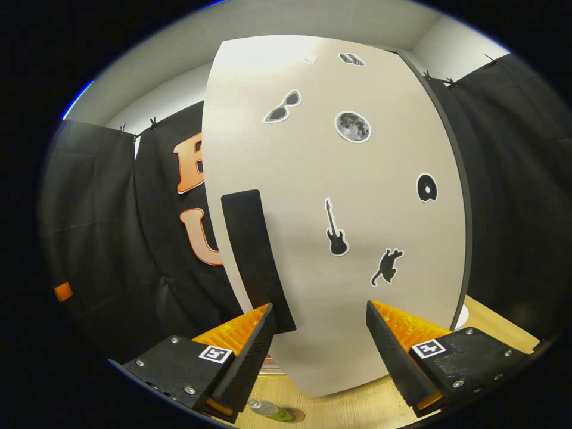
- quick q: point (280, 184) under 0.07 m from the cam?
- No.
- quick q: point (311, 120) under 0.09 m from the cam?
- No.
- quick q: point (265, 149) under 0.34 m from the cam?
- Yes.
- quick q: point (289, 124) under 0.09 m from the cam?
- No.
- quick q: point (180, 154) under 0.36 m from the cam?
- No.
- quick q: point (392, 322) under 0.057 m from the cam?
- No.
